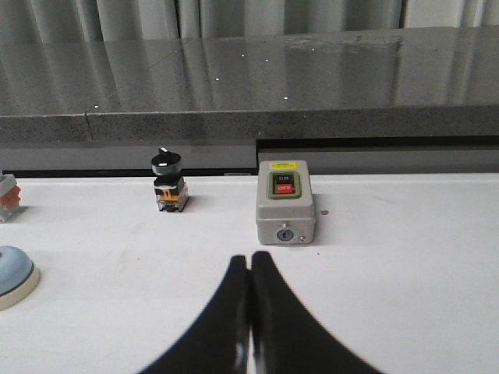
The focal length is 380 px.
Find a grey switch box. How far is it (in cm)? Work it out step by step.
Position in the image: (284, 202)
Edge pixels: (256, 202), (313, 202)
Size in the image = 313 - 256 = 57 px
Physical size ~ 5.5 cm
Depth = focal length * physical size / size in the image = 380 * 5.5 / 57 = 36.7 cm
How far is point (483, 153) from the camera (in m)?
0.494
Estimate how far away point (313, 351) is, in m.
0.066
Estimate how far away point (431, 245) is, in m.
0.383
